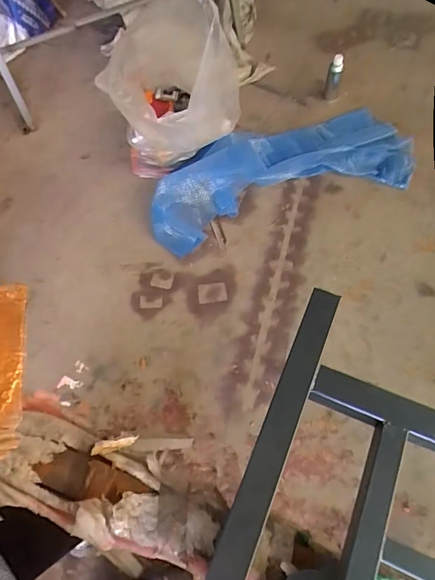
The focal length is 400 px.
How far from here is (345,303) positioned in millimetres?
1399

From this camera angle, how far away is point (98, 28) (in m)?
2.355

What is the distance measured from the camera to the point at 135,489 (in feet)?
1.691

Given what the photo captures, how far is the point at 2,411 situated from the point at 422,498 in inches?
46.20

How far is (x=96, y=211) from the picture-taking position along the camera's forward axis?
1.734m

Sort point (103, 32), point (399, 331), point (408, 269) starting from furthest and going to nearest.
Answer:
point (103, 32)
point (408, 269)
point (399, 331)

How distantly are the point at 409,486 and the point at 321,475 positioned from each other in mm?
238

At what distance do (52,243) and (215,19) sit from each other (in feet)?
3.313

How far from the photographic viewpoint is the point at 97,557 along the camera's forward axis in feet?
3.579

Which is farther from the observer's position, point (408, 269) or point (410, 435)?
point (408, 269)

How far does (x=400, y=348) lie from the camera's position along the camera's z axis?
4.471 feet

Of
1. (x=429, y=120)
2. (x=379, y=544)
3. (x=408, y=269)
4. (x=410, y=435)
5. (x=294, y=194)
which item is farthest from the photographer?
(x=429, y=120)

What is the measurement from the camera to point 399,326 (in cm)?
138.8

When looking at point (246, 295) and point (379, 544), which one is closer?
point (379, 544)

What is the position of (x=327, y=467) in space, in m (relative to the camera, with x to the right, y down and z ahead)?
(0.322, 0.520, 1.185)

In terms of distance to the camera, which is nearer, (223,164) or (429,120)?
(223,164)

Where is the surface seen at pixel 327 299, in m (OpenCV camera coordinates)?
(0.152, 0.012, 0.556)

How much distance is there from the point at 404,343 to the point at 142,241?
3.377ft

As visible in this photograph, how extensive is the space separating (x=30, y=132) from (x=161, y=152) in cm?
86.1

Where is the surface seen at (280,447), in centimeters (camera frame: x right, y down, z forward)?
(7.4, 18.5, 47.4)

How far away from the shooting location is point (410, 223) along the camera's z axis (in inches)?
64.88

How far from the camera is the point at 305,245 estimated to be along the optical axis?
154.7 centimetres

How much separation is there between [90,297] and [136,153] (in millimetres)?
668
